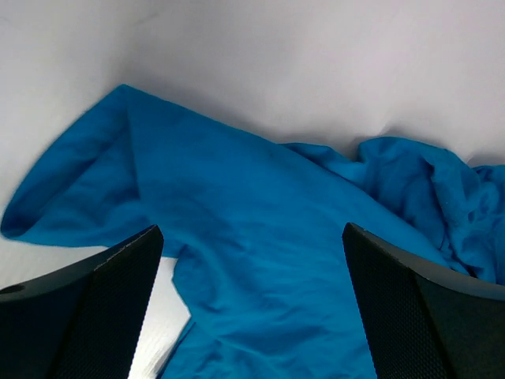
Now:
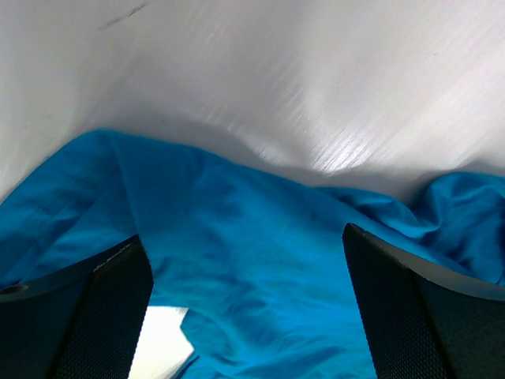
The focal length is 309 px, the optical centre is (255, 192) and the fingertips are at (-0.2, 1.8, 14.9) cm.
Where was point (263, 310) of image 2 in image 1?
[242, 254]
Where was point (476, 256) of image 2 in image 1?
[417, 215]
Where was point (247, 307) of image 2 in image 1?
[229, 249]
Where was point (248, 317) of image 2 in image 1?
[229, 256]
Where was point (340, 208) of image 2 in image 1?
[297, 159]
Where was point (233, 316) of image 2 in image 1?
[218, 256]
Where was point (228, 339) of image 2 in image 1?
[213, 282]
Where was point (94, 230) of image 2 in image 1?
[108, 169]
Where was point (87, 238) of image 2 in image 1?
[102, 176]
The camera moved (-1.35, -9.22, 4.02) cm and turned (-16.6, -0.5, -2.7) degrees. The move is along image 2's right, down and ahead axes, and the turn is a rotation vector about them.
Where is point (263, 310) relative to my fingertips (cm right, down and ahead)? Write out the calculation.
Match in image 1: (242, 254)
Lens distortion: small
Without the rotation = (242, 254) rotated by (16.6, 0.5, 2.7) degrees = (244, 163)
Disparity in y = 163 − 310 = -147 px
Pixels from centre = 163 − 192 = -29 px
Depth = (focal length × move down − pixels from centre × move ahead) / disparity = (309 × (-9.22) − (-29) × 4.02) / (-147) = (-2848.98 − (-116.58)) / (-147) = -2732.4 / (-147) = 18.6 cm
Right of the camera = (x − centre x) × depth / focal length = (263 − 255) × 18.6 / 309 = 0.5 cm
Down from the camera = (y − centre y) × depth / focal length = (310 − 192) × 18.6 / 309 = 7.1 cm
From the fingertips = (right, down, depth) − fingertips = (0.5, 7.1, 18.6) − (-0.2, 1.8, 14.9) = (0.7, 5.3, 3.7) cm
Between the fingers? no
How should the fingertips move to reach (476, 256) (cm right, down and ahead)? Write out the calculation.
Match in image 1: (417, 215)
Lens distortion: small
Without the rotation = (417, 215) rotated by (16.6, 0.5, 2.7) degrees = (424, 132)
Disparity in y = 132 − 256 = -124 px
Pixels from centre = 132 − 192 = -60 px
Depth = (focal length × move down − pixels from centre × move ahead) / disparity = (309 × (-9.22) − (-60) × 4.02) / (-124) = (-2848.98 − (-241.2)) / (-124) = -2607.78 / (-124) = 21.0 cm
Right of the camera ≈ 15.3 cm
Down from the camera ≈ 4.4 cm
From the fingertips = (right, down, depth) − fingertips = (15.3, 4.4, 21.0) − (-0.2, 1.8, 14.9) = (15.5, 2.6, 6.1) cm
Between the fingers? no
